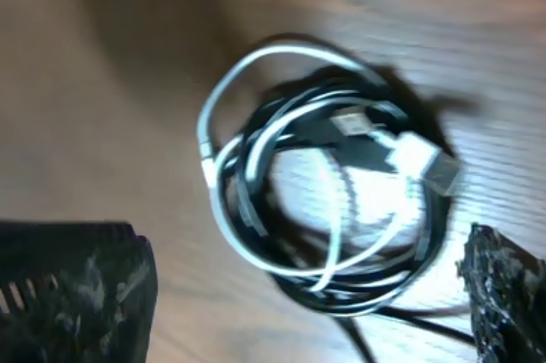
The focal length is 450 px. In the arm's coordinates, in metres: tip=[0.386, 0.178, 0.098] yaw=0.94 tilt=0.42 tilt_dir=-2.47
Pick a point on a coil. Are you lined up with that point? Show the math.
Coil: pixel (324, 196)
Spot straight below the gripper: (397, 133)
Offset right in the image ≈ -0.034 m
Offset up in the image ≈ -0.041 m
Image right, in the arm's axes = (cos(yaw), sin(yaw)) = (cos(0.94), sin(0.94)) = (0.590, 0.808)
Image up, in the arm's axes = (-sin(yaw), cos(yaw)) = (-0.808, 0.590)
Move = offset right * image right + offset up * image up = -0.034 * (0.590, 0.808) + (-0.041) * (-0.808, 0.590) = (0.013, -0.052) m
Goal = tip + move = (0.386, 0.178) + (0.013, -0.052) = (0.399, 0.126) m
Length of the move = sqrt(0.013^2 + (-0.052)^2) = 0.054 m
Lined up (within 0.02 m)? 0.054 >= 0.02, so no
